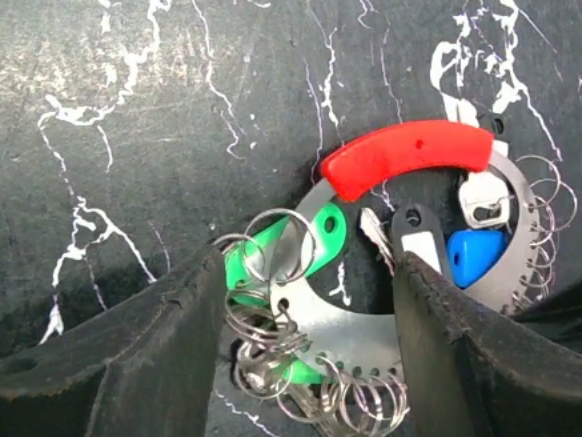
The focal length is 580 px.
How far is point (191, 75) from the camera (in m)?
0.177
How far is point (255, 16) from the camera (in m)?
0.188
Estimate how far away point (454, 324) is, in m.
0.092
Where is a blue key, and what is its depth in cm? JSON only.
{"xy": [477, 245], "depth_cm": 22.7}
